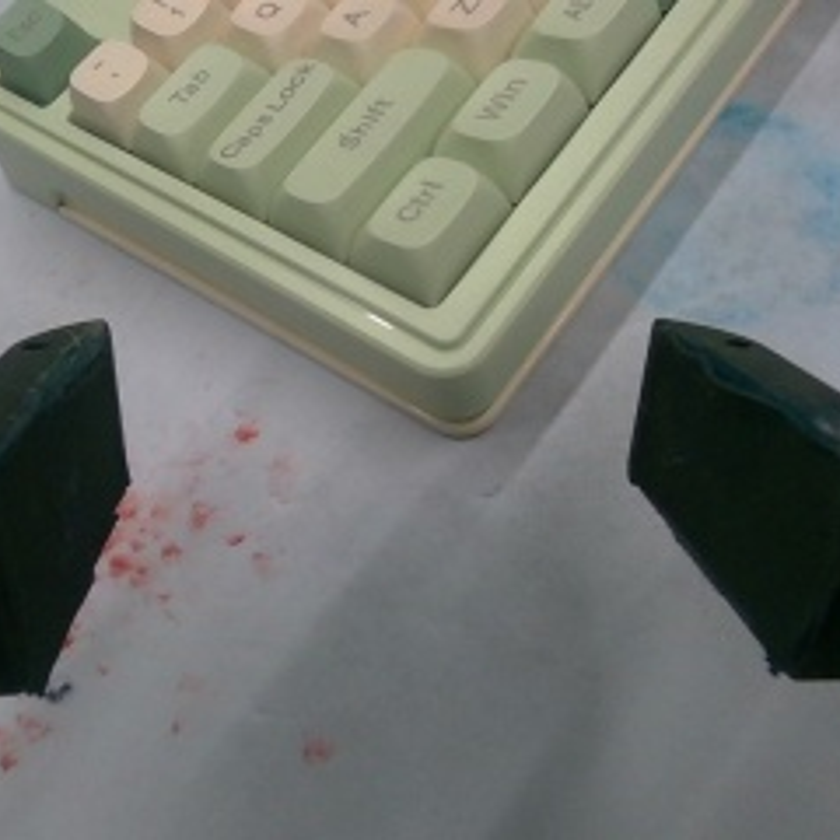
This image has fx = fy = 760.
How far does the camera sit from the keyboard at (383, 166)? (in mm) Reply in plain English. The camera is separated from the keyboard at (383, 166) by 127 mm.
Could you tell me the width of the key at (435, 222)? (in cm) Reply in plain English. To fit around the key at (435, 222), the fingers should spread 2.2 cm.
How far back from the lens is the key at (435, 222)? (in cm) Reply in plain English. The key at (435, 222) is at a depth of 11.8 cm.
